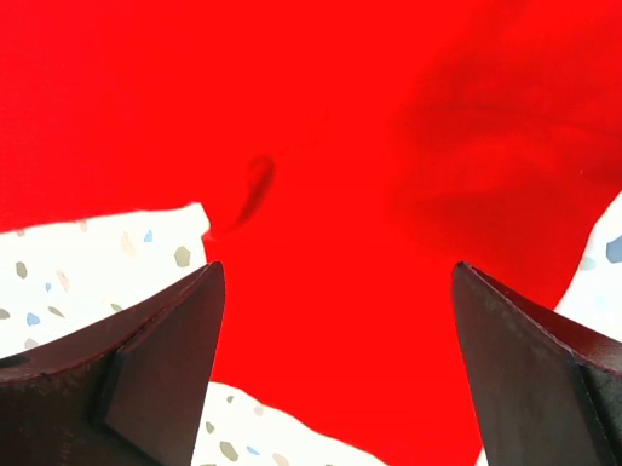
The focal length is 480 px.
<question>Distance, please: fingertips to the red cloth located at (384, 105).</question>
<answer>Around 3.2 inches.</answer>
